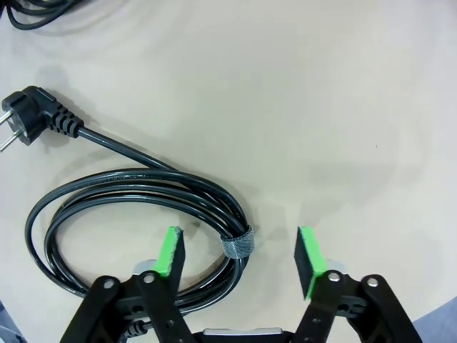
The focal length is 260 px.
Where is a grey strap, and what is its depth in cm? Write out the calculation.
Location: (237, 244)
Edge pixels: (224, 250), (253, 239)
Size in pixels = sqrt((253 - 224)^2 + (250 - 239)^2) = 31 px
Physical size ≈ 1.8 cm
Distance from the camera = focal length * physical size / size in pixels = 260 * 1.8 / 31 = 15.1 cm
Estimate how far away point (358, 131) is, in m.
0.145
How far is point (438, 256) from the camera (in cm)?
16.7
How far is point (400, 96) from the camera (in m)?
0.139
